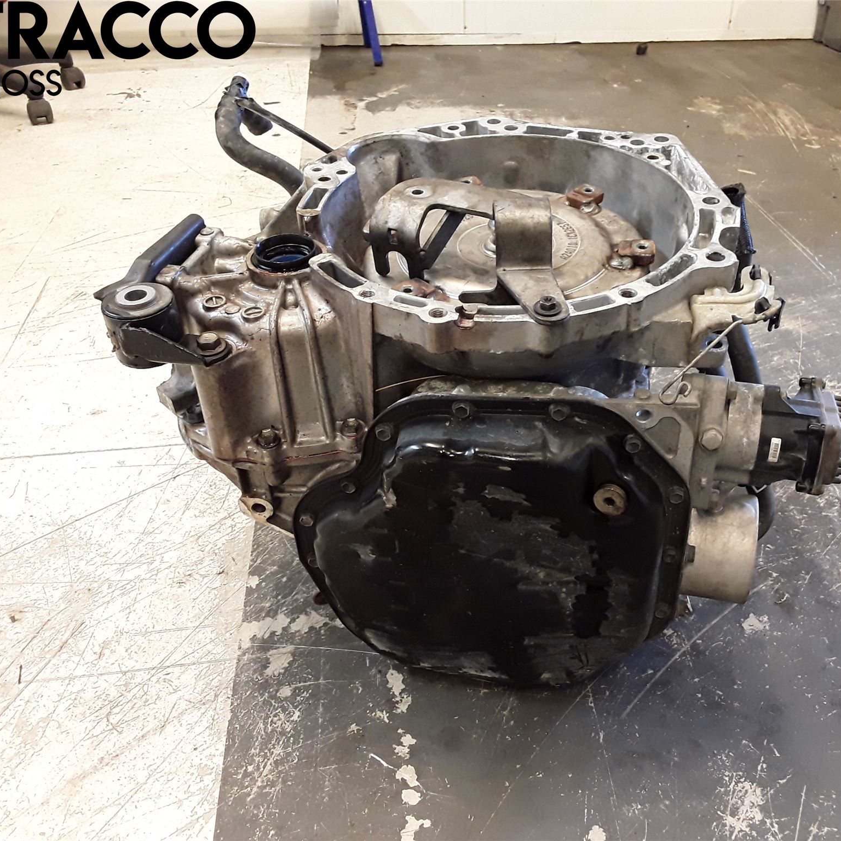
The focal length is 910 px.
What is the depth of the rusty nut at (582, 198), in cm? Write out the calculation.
Edge pixels: (565, 197), (604, 197)
True size ≈ 3.9 cm
Size in pixels = 604 - 565 = 39 px
Distance = focal length * true size / size in pixels = 910 * 3.9 / 39 = 91.0 cm
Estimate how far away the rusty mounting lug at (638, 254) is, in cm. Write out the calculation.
Edge pixels: (615, 251), (656, 251)
True size ≈ 3.7 cm
Size in pixels = 656 - 615 = 41 px
Distance = focal length * true size / size in pixels = 910 * 3.7 / 41 = 82.1 cm
